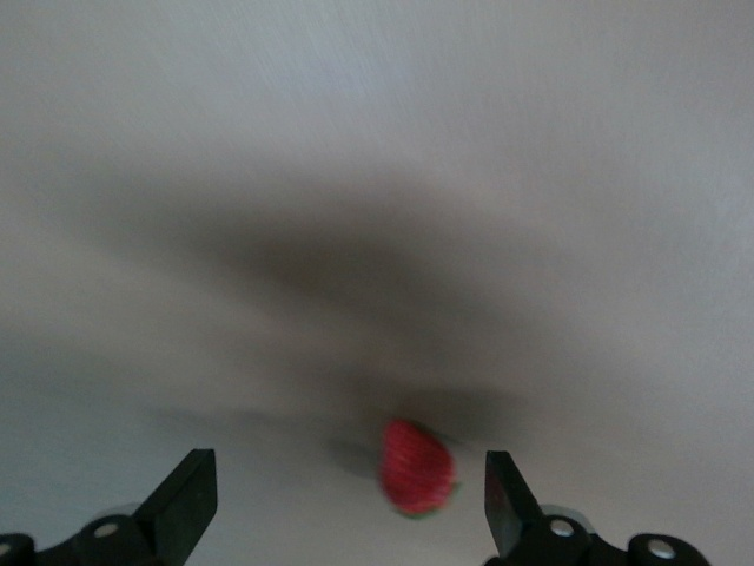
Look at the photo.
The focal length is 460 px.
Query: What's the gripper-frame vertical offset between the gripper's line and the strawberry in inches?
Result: down by 0.5 inches
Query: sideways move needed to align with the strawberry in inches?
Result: right by 1.0 inches
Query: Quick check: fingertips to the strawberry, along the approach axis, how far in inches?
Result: 0.7 inches
